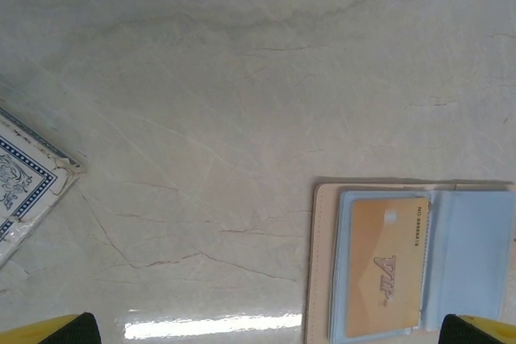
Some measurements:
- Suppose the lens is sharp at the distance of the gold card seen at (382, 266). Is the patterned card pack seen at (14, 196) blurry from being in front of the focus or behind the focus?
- In front of the focus.
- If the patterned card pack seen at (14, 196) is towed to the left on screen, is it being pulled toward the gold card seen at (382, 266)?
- No.
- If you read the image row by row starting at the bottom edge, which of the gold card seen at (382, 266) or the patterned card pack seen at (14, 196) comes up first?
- The gold card.
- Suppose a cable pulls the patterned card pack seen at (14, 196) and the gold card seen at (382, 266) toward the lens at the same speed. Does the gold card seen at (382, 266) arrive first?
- No.
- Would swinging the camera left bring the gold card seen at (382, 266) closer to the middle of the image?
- No.
